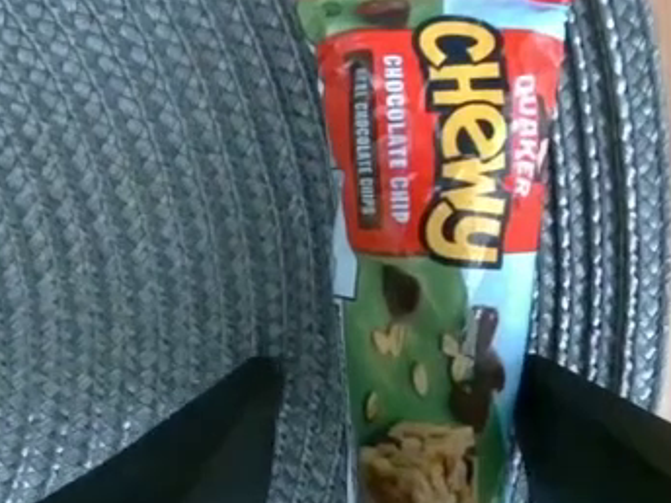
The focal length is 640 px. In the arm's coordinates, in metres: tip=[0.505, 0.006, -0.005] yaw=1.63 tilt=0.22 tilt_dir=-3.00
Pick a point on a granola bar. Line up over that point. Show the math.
Granola bar: pixel (434, 291)
Going straight down, the gripper lands at: (397, 378)
Error right in the picture ≈ 0.003 m
Error up in the picture ≈ 0.019 m
Picture right, in the arm's axes = (cos(yaw), sin(yaw)) = (cos(1.63), sin(1.63)) = (-0.059, 0.998)
Picture up, in the arm's axes = (-sin(yaw), cos(yaw)) = (-0.998, -0.059)
Move = error right · picture right + error up · picture up = 0.003 · (-0.059, 0.998) + 0.019 · (-0.998, -0.059) = (-0.019, 0.002) m
Goal = tip + move = (0.505, 0.006) + (-0.019, 0.002) = (0.486, 0.008) m
Length of the move = √((-0.019)² + 0.002²) = 0.019 m
Lined up before the move (within 0.02 m)? 0.019 < 0.02, so yes
